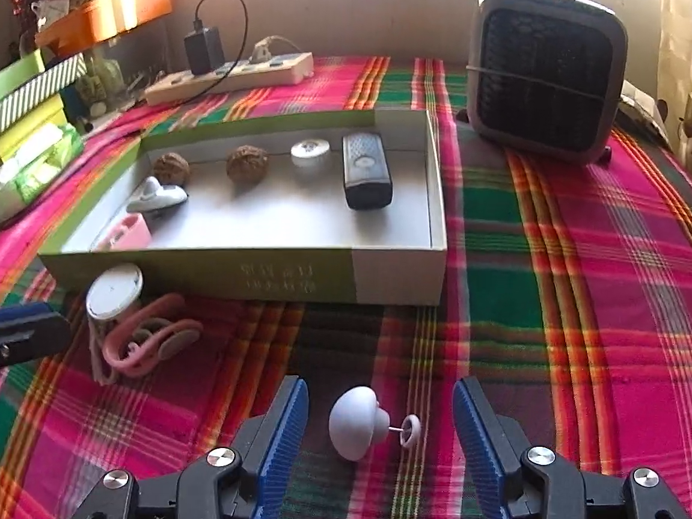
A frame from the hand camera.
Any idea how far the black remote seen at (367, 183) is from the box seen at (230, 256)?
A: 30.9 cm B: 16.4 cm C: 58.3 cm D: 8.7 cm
D
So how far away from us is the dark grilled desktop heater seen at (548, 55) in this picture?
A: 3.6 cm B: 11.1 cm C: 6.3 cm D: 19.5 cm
D
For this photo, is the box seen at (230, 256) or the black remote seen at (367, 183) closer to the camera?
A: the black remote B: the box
B
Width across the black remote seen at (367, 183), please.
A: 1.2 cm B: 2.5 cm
B
